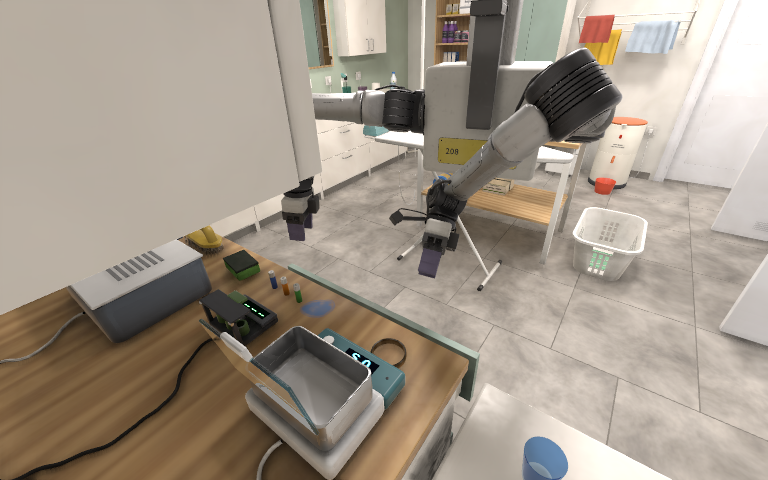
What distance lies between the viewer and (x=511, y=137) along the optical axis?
0.54 m

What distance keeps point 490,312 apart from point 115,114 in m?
2.08

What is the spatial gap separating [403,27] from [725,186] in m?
3.98

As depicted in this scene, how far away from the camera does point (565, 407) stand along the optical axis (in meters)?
1.49

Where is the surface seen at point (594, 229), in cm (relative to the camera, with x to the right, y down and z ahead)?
(160.0, -8.0, 256.6)

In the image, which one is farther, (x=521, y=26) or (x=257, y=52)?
(x=521, y=26)

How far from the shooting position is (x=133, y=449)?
0.52m

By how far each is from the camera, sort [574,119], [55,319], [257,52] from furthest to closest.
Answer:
[55,319]
[574,119]
[257,52]

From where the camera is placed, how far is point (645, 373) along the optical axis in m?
1.62

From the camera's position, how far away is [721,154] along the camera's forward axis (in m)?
3.27

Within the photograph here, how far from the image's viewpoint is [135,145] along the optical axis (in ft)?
0.38

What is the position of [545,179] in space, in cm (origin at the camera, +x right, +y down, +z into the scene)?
(178.8, -67.0, 373.6)

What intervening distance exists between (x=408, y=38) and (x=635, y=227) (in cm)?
366.1

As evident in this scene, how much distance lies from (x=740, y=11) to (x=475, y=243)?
298.1cm

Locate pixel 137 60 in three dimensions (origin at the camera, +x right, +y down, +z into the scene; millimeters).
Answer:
(-80, -58, 109)

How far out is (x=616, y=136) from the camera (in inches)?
126.60

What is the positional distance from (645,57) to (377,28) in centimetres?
270.0

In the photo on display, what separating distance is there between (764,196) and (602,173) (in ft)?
3.88

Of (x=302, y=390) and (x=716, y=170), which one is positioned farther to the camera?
(x=716, y=170)

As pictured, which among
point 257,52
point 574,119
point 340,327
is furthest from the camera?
point 340,327

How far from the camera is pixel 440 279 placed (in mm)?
2286

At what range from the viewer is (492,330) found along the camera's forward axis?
74.06 inches

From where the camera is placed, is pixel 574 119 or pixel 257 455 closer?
pixel 574 119
